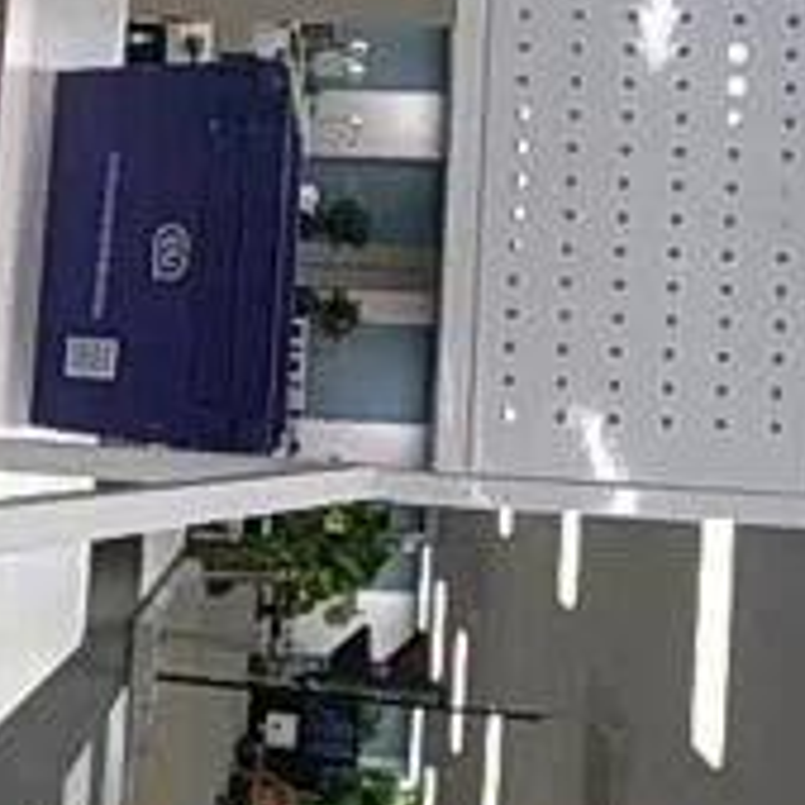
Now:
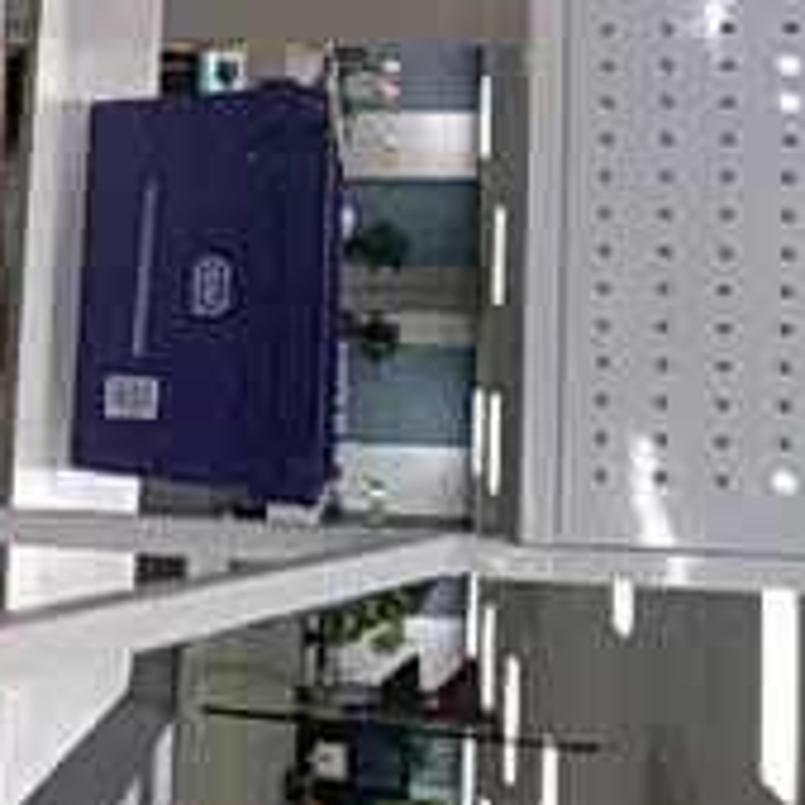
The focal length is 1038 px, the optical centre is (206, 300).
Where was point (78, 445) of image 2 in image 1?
[38, 404]
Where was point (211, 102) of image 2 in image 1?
[175, 73]
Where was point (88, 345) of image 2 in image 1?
[49, 306]
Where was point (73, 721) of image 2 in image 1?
[33, 656]
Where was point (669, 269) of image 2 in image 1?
[573, 231]
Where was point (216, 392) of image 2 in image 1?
[173, 354]
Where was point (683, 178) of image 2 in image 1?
[588, 150]
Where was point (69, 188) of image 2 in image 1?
[34, 153]
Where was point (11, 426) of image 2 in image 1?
out of view
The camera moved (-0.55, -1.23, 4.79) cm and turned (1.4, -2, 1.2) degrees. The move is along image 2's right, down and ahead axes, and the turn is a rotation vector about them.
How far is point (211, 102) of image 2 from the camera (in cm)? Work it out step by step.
Match in image 1: (175, 73)
Lens distortion: small
Without the rotation = (175, 73) rotated by (-1.4, 2, -1.2) degrees = (207, 100)
Shift in x = 207 − 211 = -4 px, too small to triangulate
Depth ≈ 135.2 cm
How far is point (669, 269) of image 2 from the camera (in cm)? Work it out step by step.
Match in image 1: (573, 231)
Lens distortion: small
Without the rotation = (573, 231) rotated by (-1.4, 2, -1.2) degrees = (612, 248)
Shift in x = 612 − 669 = -57 px
Pixels from centre = 612 − 206 = 406 px
Depth = (focal length × move right − pixels from centre × move ahead) ÷ shift = (1038 × (-0.55) − 406 × 4.79) ÷ (-57) = (-570.9 − 1944.74) ÷ (-57) = -2515.64 ÷ (-57) = 44.1 cm
